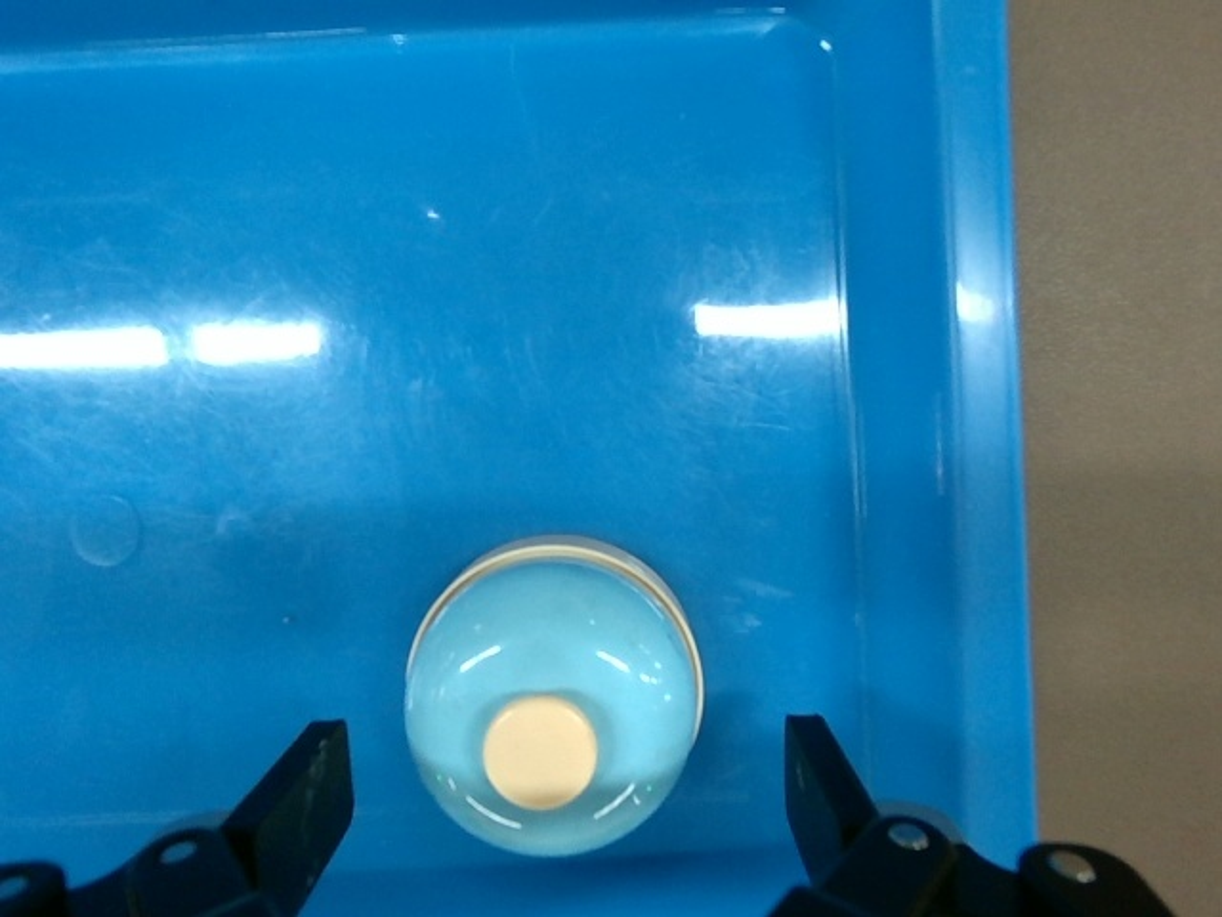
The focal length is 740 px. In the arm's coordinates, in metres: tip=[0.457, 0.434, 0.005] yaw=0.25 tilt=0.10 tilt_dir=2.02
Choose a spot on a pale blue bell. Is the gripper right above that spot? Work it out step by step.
Pale blue bell: at (554, 698)
Where the gripper would land: (566, 730)
Offset right in the image ≈ 0.001 m
Offset up in the image ≈ 0.018 m
Image right, in the arm's axes = (cos(yaw), sin(yaw)) = (cos(0.25), sin(0.25)) = (0.969, 0.247)
Image up, in the arm's axes = (-sin(yaw), cos(yaw)) = (-0.247, 0.969)
Move = offset right · image right + offset up · image up = 0.001 · (0.969, 0.247) + 0.018 · (-0.247, 0.969) = (-0.003, 0.018) m
Goal = tip + move = (0.457, 0.434) + (-0.003, 0.018) = (0.454, 0.452) m
Distance to move = √((-0.003)² + 0.018²) = 0.018 m
Lined up (within 0.02 m)? 0.018 < 0.02, so yes
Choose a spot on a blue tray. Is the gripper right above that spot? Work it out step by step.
Blue tray: at (573, 287)
Where the gripper would land: (566, 730)
Offset right in the image ≈ 0.002 m
Offset up in the image ≈ 0.098 m
Image right, in the arm's axes = (cos(yaw), sin(yaw)) = (cos(0.25), sin(0.25)) = (0.969, 0.247)
Image up, in the arm's axes = (-sin(yaw), cos(yaw)) = (-0.247, 0.969)
Move = offset right · image right + offset up · image up = 0.002 · (0.969, 0.247) + 0.098 · (-0.247, 0.969) = (-0.022, 0.095) m
Goal = tip + move = (0.457, 0.434) + (-0.022, 0.095) = (0.435, 0.529) m
Distance to move = √((-0.022)² + 0.095²) = 0.098 m
Lined up (within 0.02 m)? 0.098 ≥ 0.02, so no
